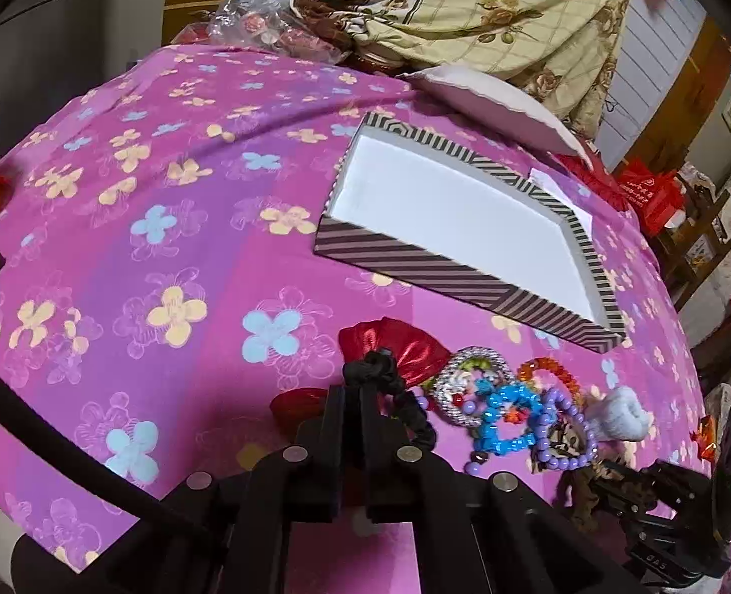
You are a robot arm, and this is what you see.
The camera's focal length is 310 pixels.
Prompt: Determine whether pixel 448,171 or pixel 402,561 is closer to the camera.
Response: Pixel 402,561

Prompt: From where this photo was taken, how far away is pixel 385,305? A rough figure will do.
Response: 0.22m

Prompt: What's the distance to pixel 378,381 from the camera position? A rough figure will do.
Response: 0.14m

Prompt: Tell me whether pixel 565,392 is closer to the camera than pixel 596,306. (yes/no)
Response: Yes

